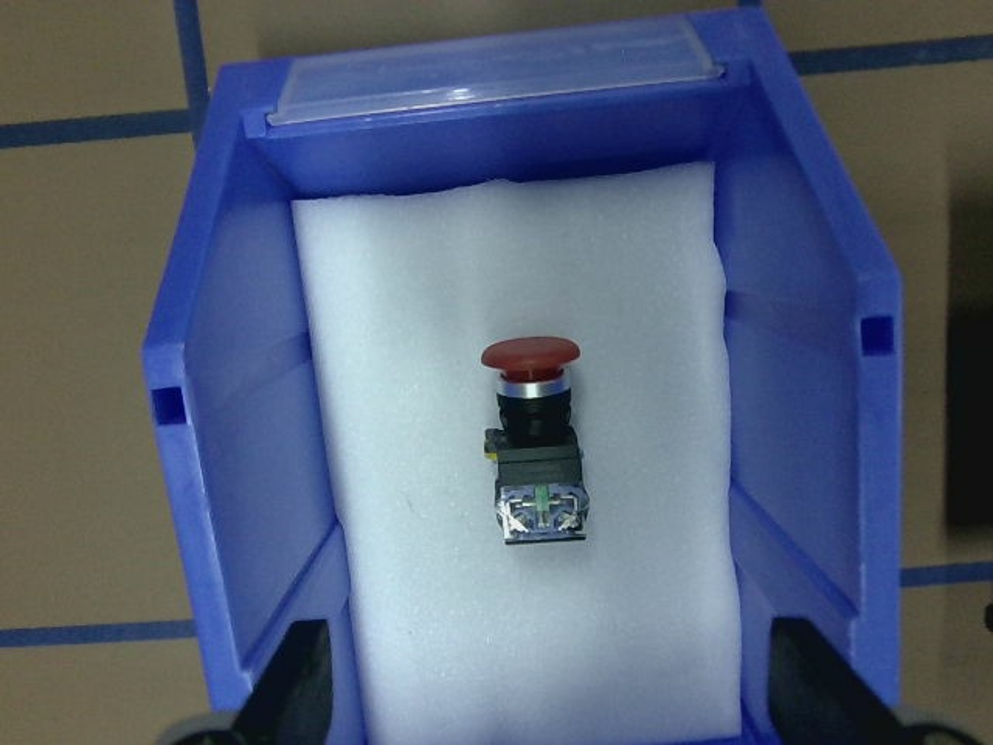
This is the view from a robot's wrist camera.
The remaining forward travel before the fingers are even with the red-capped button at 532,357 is 11 centimeters.
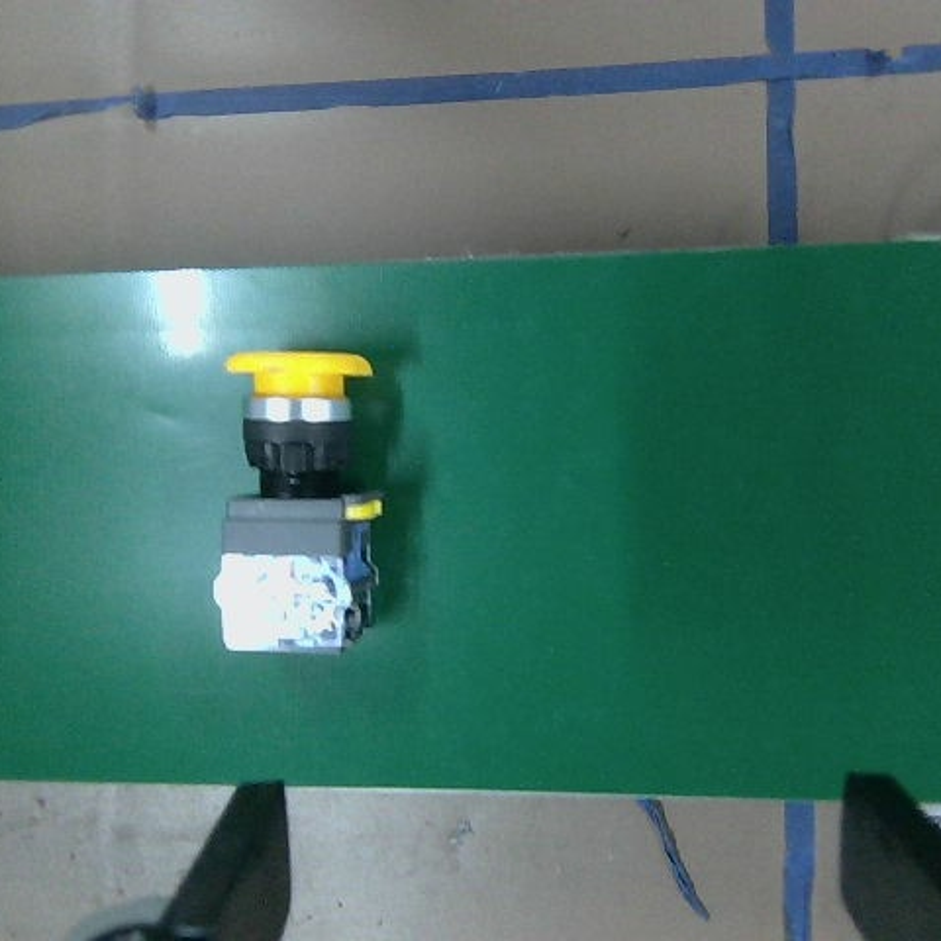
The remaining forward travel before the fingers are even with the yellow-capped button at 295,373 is 9 centimeters.
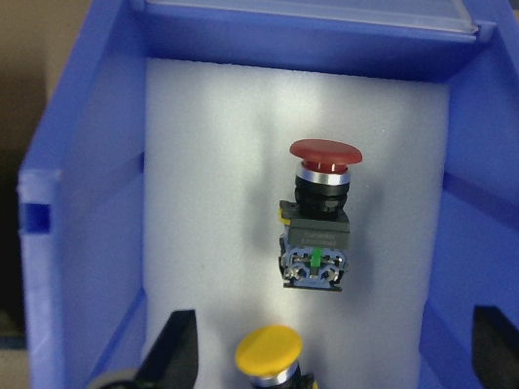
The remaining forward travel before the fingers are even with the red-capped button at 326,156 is 7 centimeters.
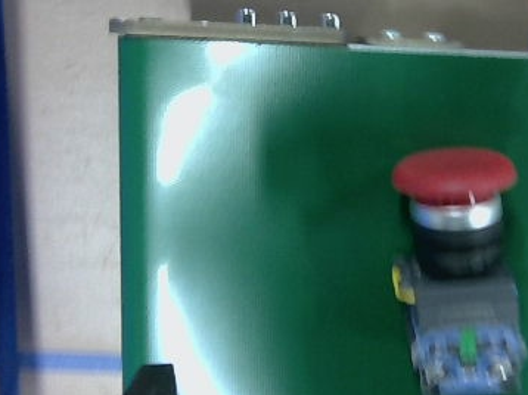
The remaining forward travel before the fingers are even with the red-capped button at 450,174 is 8 centimeters.
